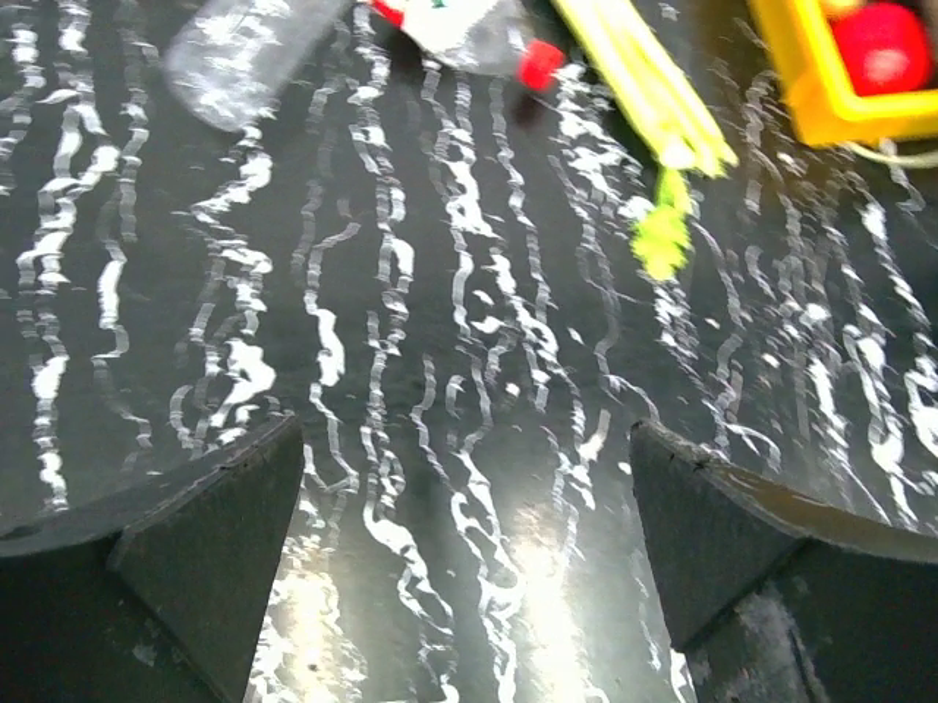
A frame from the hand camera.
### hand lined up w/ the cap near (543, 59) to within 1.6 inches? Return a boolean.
false

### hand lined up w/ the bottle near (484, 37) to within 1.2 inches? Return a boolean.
false

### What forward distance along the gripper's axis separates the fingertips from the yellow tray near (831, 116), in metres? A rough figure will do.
0.33 metres

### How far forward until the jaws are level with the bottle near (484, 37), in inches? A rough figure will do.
15 inches

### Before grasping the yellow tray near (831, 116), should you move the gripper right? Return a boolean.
true

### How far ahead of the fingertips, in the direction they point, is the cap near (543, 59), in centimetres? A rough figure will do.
35 centimetres

